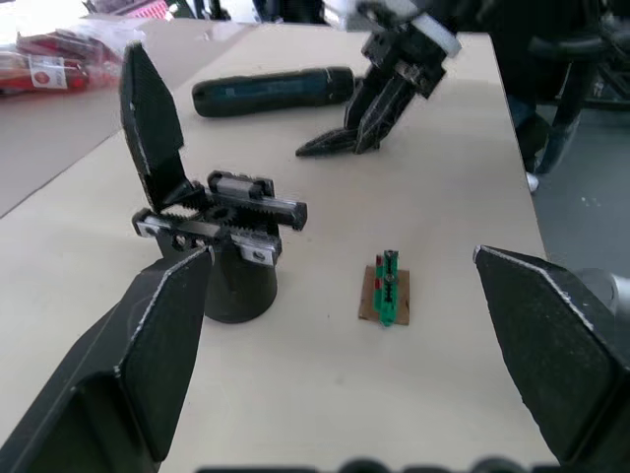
**is the spot at (191, 292) behind the electric screwdriver @ (271, 91) depth-wise
True or false?**
False

**Which has the lower depth value, the spot at (564, 292) or the spot at (220, 297)?**
The spot at (564, 292)

**Given the spot at (102, 274) and the spot at (352, 393), return the one farther from the camera.**
The spot at (102, 274)

**camera to the spot at (260, 207) distance pls
[centimetres] Roughly is fine. Spell it out.**
Nineteen centimetres

**Give me the direct distance from the spot at (102, 274) to the electric screwdriver @ (271, 91). [centimetres] Roughly is fine. Spell it out.**
Twenty-five centimetres

**Please estimate how far the spot at (260, 207) lies from the spot at (352, 393). [centimetres] Roughly is fine. Spell it out.**
Ten centimetres

**what depth is the spot at (321, 109) at
[centimetres] Roughly is fine. Spell it out.**
Forty-two centimetres

